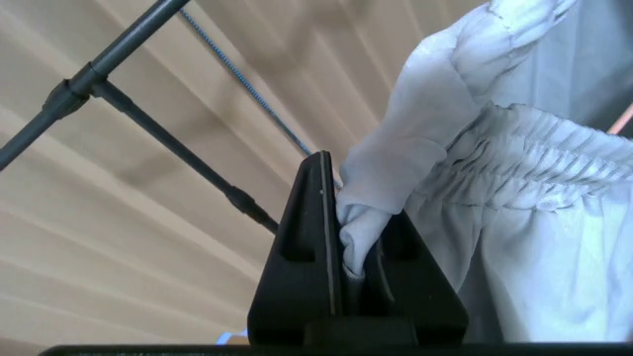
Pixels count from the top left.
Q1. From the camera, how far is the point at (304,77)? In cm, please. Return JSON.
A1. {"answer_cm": 74.8}

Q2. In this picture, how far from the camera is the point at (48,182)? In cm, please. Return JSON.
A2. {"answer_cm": 74.9}

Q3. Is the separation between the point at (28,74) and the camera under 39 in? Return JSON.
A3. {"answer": true}

